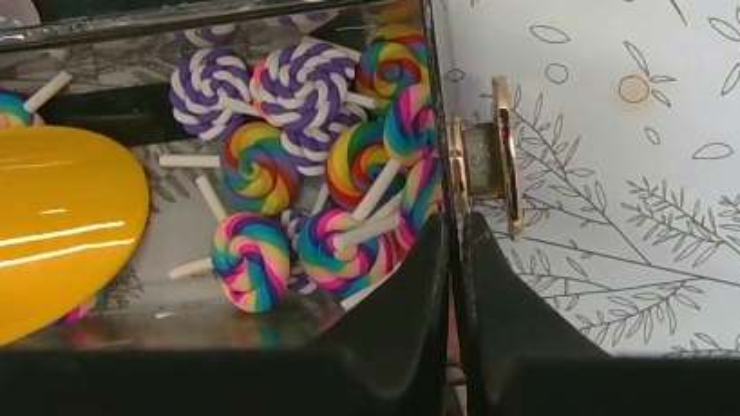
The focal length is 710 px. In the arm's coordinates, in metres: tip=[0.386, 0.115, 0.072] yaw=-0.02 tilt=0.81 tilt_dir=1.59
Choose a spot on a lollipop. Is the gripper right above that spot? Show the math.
Lollipop: at (212, 80)
Going straight down, the gripper lands at: (468, 191)
Offset right in the image ~ -0.068 m
Offset up in the image ~ 0.032 m
Image right, in the arm's axes = (cos(yaw), sin(yaw)) = (cos(-0.02), sin(-0.02)) = (1.000, -0.020)
Image up, in the arm's axes = (-sin(yaw), cos(yaw)) = (0.020, 1.000)
Move = offset right * image right + offset up * image up = -0.068 * (1.000, -0.020) + 0.032 * (0.020, 1.000) = (-0.067, 0.033) m
Target = tip + move = (0.386, 0.115) + (-0.067, 0.033) = (0.319, 0.148) m
Length of the move = sqrt((-0.067)**2 + 0.033**2) = 0.075 m
Lined up (within 0.02 m)? 0.075 >= 0.02, so no
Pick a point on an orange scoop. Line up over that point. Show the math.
Orange scoop: at (11, 225)
Going straight down, the gripper lands at: (468, 191)
Offset right in the image ~ -0.110 m
Offset up in the image ~ -0.004 m
Image right, in the arm's axes = (cos(yaw), sin(yaw)) = (cos(-0.02), sin(-0.02)) = (1.000, -0.020)
Image up, in the arm's axes = (-sin(yaw), cos(yaw)) = (0.020, 1.000)
Move = offset right * image right + offset up * image up = -0.110 * (1.000, -0.020) + (-0.004) * (0.020, 1.000) = (-0.110, -0.002) m
Target = tip + move = (0.386, 0.115) + (-0.110, -0.002) = (0.276, 0.113) m
Length of the move = sqrt((-0.110)**2 + (-0.002)**2) = 0.110 m
Already lined up (within 0.02 m)? 0.110 >= 0.02, so no
